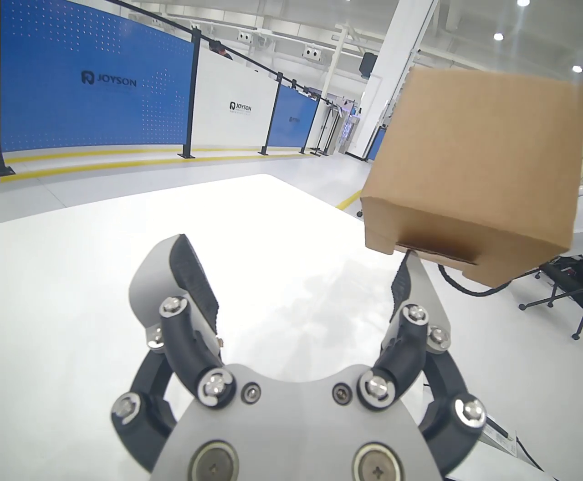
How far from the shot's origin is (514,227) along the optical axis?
0.264 feet

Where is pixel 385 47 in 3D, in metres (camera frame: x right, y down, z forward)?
(2.115, -4.699, 5.003)

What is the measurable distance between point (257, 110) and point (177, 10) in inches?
189.21

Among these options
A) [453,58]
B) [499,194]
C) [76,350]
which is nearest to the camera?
[499,194]

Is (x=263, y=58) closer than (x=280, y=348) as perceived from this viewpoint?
No

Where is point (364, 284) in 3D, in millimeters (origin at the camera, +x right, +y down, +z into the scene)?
(132, 85, 428)

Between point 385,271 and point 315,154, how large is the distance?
520.7 cm

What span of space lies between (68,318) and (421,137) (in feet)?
1.132

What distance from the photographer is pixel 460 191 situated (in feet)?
0.288

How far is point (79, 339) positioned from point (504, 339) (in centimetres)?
226.3

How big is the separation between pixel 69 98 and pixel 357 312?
7.632 ft

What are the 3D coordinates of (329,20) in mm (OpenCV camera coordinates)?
(739, -5141, 4770)

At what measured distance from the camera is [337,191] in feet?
10.563

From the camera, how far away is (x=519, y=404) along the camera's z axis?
3.486 ft

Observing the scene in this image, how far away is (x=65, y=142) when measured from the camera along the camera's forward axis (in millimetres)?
1546

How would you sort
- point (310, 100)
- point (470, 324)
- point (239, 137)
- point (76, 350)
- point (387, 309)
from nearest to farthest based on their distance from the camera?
point (76, 350) < point (387, 309) < point (470, 324) < point (239, 137) < point (310, 100)

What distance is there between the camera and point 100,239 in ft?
1.027

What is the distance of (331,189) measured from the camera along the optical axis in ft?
10.656

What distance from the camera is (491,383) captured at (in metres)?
1.149

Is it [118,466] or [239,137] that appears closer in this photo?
[118,466]

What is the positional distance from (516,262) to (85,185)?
7.032 ft

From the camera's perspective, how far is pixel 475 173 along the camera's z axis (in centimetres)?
8.7
